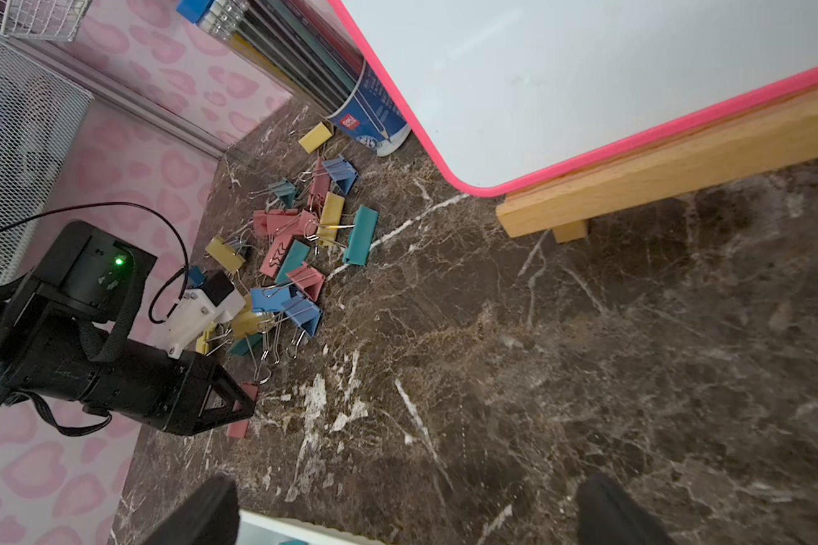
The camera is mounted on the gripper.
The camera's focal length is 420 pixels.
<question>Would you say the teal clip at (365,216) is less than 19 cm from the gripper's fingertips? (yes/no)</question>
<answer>No.</answer>
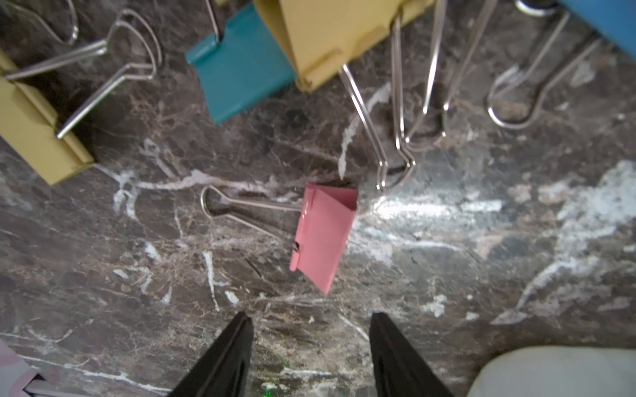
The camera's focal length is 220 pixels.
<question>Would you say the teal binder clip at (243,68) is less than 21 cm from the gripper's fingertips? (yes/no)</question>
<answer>Yes.</answer>
